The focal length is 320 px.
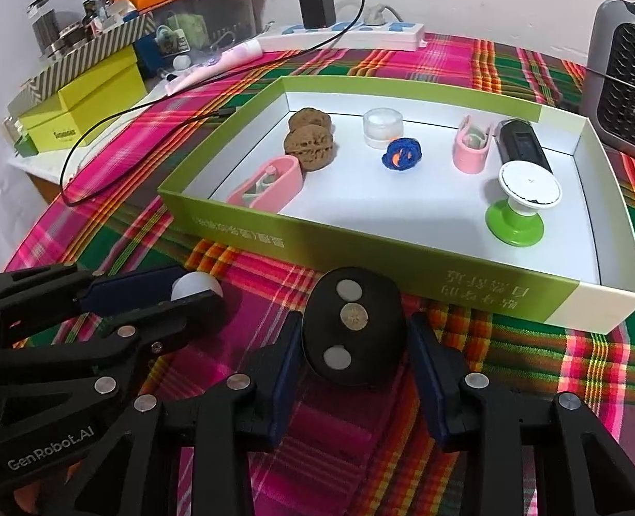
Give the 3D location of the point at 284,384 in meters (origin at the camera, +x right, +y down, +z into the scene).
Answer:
(-0.010, 0.035, 0.084)

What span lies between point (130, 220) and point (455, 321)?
0.23 meters

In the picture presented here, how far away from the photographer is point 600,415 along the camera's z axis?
0.08m

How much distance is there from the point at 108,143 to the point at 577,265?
47.2 cm

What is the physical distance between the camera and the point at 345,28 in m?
0.35

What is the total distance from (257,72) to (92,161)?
23.6 cm

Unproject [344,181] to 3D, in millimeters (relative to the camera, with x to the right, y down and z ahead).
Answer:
(16, -46, 187)

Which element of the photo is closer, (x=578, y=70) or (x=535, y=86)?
(x=535, y=86)

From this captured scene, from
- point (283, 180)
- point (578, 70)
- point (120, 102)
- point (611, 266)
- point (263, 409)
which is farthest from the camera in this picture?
point (120, 102)

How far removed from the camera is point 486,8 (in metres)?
0.34

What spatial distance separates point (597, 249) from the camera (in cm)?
12.1

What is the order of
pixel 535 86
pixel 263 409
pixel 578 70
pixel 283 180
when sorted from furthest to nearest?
pixel 578 70 > pixel 535 86 > pixel 283 180 > pixel 263 409

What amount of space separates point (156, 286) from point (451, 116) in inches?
8.48

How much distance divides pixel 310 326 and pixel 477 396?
62mm

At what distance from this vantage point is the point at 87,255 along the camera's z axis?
0.651 ft

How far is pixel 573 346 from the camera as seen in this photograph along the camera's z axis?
0.10 m

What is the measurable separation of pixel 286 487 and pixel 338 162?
0.595 ft

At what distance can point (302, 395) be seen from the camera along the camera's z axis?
0.12 metres

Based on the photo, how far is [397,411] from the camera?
0.354 ft

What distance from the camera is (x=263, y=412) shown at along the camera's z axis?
0.07m

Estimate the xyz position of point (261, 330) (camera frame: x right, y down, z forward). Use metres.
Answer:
(-0.025, 0.033, 0.140)

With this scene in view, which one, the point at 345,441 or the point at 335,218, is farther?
the point at 335,218

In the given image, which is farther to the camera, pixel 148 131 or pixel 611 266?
pixel 148 131
